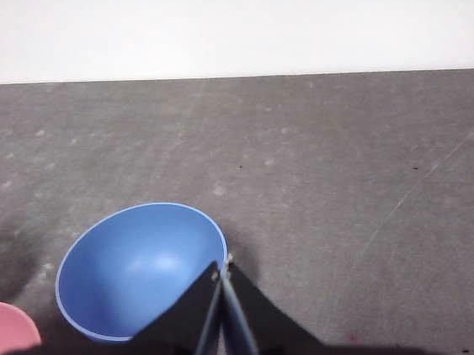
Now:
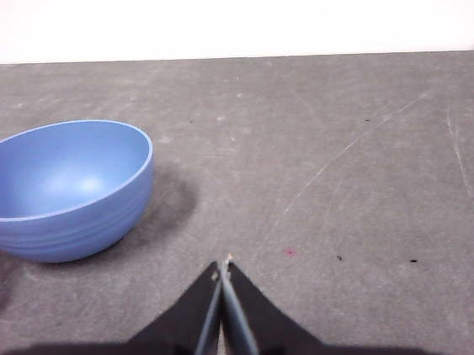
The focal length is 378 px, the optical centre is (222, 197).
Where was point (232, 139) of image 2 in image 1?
[284, 191]
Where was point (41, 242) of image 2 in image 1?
hidden
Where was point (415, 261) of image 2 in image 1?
[468, 351]
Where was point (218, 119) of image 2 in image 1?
[267, 163]
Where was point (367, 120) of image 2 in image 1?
[415, 168]
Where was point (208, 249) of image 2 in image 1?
hidden
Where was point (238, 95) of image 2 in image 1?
[283, 130]
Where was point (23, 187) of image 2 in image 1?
[106, 265]
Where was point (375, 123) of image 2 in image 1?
[424, 172]
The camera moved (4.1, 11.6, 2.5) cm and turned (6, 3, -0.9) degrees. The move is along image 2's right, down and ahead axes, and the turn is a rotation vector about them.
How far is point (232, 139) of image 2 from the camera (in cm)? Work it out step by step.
In image 1: (284, 191)
Lens distortion: small
Without the rotation = (284, 191) rotated by (-6, -3, 0.9) degrees = (264, 231)
Disparity in y = 231 - 139 = 92 px
Pixels from centre = 231 - 197 = 34 px
Depth = (focal length * move down - pixels from centre * move ahead) / disparity = (378 * 11.6 - 34 * 2.5) / 92 = (4384.8 - 85) / 92 = 4299.8 / 92 = 46.7 cm
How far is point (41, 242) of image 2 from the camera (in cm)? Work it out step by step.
In image 1: hidden, so can't triangulate
Estimated depth ≈ 25.7 cm
